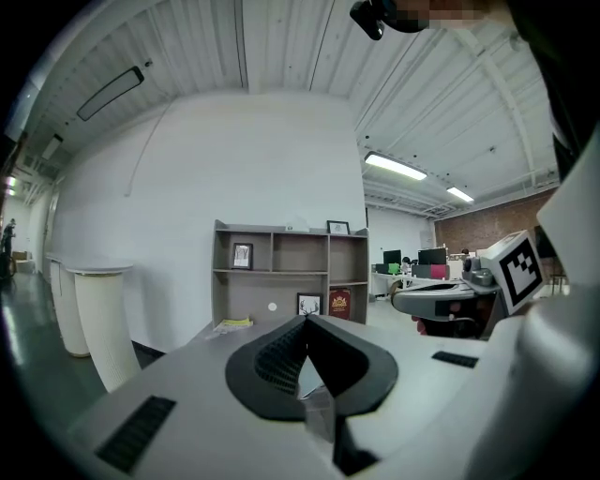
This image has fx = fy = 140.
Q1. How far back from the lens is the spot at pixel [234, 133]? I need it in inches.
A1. Approx. 35.4 inches

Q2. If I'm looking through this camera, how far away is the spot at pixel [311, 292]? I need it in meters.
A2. Approx. 0.854 meters

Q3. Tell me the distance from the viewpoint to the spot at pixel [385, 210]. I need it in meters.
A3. Approx. 4.047 meters

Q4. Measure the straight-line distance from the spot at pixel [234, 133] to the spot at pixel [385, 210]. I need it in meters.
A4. Approx. 4.462 meters

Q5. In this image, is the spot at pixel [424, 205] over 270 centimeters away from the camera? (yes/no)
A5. Yes

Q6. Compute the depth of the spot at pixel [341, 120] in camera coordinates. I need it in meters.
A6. Approx. 1.078 meters

